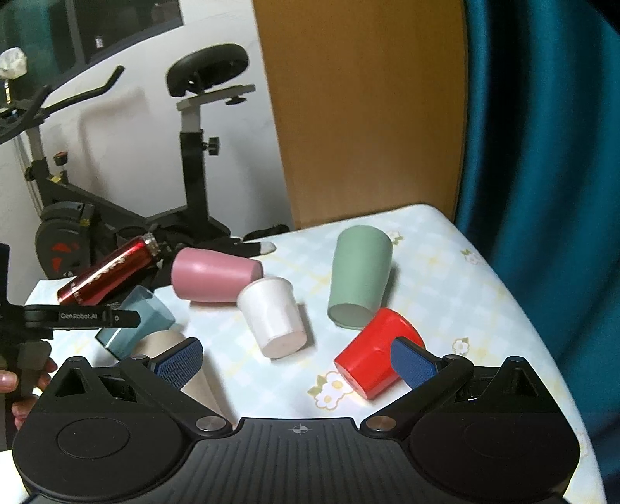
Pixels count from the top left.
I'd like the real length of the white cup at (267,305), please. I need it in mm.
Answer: 87 mm
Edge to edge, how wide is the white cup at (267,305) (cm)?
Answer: 5.5 cm
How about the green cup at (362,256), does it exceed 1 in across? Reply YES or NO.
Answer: YES
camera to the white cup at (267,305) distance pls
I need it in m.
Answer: 0.297 m
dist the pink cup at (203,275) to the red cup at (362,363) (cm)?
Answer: 22.2 cm
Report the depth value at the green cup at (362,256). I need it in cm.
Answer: 32.0 cm
